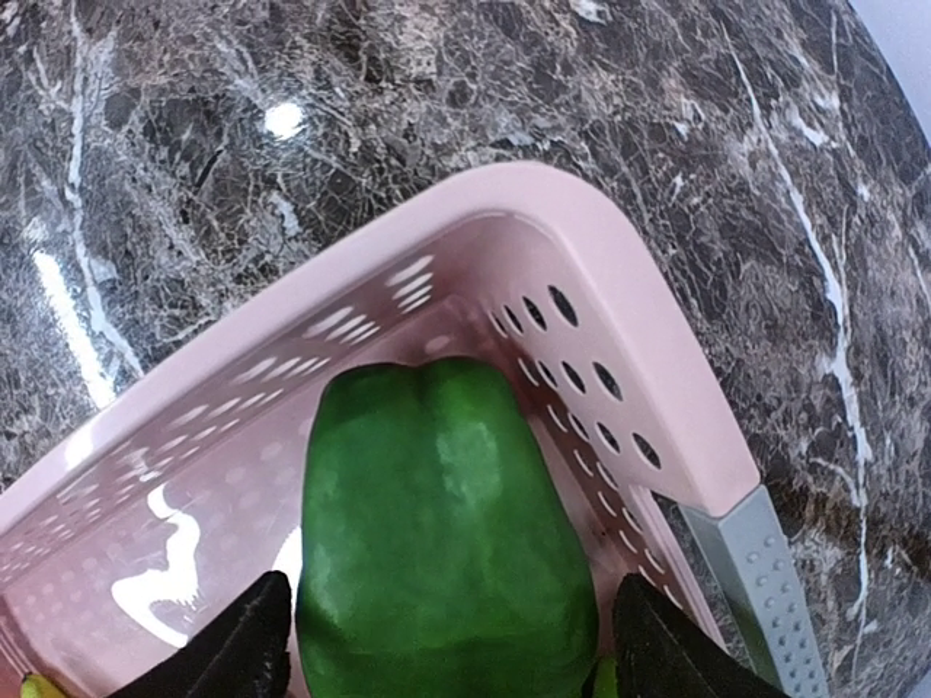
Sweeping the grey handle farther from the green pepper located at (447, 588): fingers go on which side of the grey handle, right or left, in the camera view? left
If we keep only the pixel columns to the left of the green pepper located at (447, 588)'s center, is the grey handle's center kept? no
